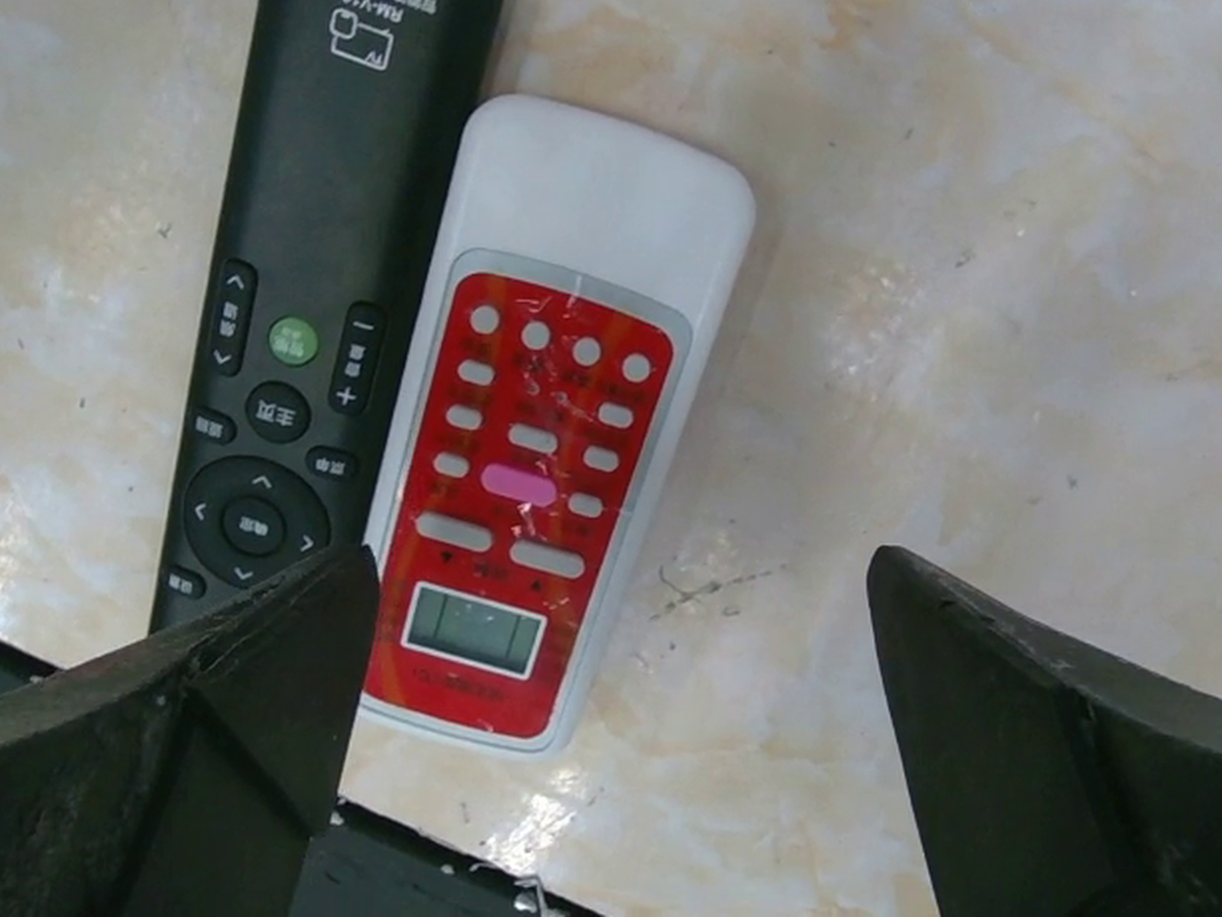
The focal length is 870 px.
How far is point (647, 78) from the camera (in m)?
0.159
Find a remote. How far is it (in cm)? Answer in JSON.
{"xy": [598, 218], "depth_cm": 15.8}
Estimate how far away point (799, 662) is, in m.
0.199
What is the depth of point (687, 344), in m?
0.163
